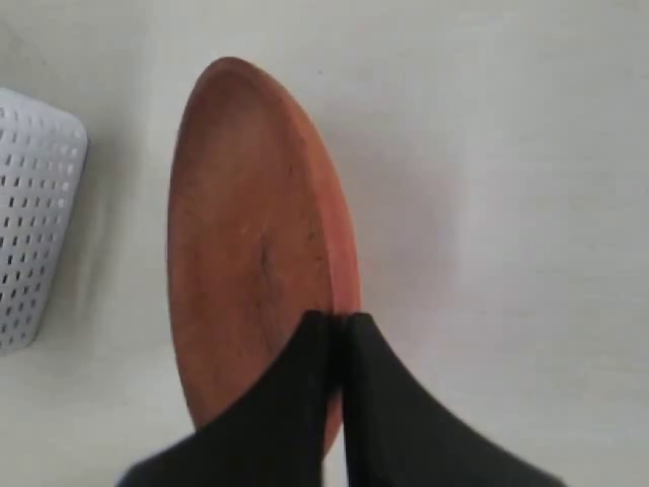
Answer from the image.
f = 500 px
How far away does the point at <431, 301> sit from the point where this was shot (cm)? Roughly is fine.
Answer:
roughly 22 centimeters
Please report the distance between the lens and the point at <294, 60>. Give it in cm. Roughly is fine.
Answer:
roughly 24 centimeters
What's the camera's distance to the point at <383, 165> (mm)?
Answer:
roughly 227 millimeters
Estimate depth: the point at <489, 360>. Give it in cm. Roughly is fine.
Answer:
roughly 22 centimeters
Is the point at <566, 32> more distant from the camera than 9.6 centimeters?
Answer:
yes
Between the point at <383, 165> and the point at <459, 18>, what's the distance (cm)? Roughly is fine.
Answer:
roughly 7 centimeters
